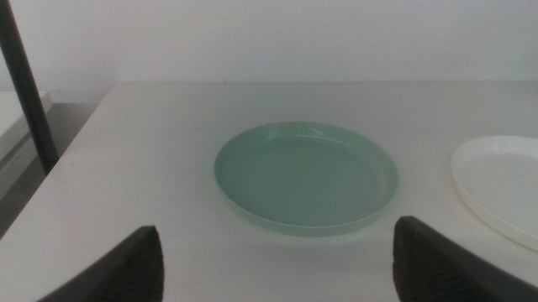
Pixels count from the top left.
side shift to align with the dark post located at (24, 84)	0.240 meters left.
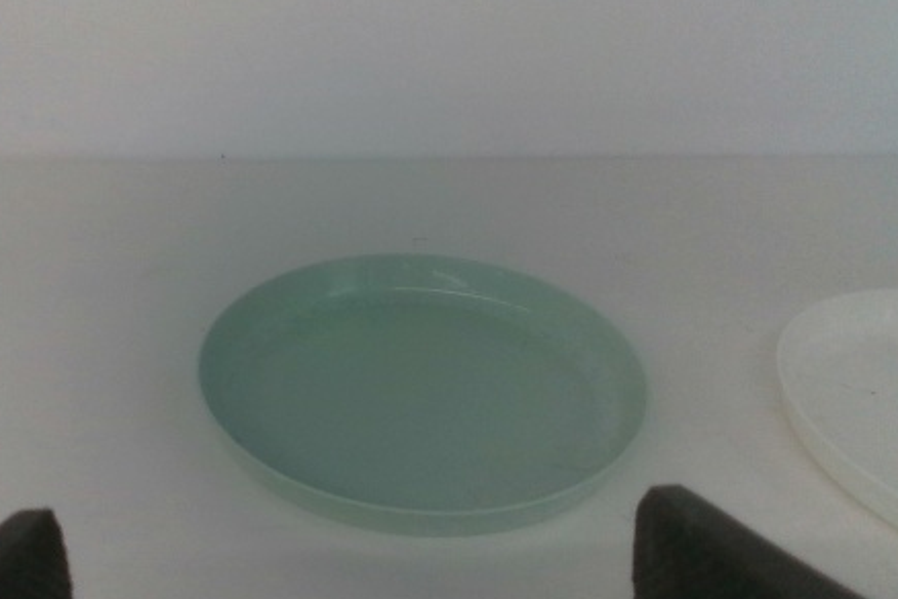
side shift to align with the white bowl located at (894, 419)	0.235 meters right.
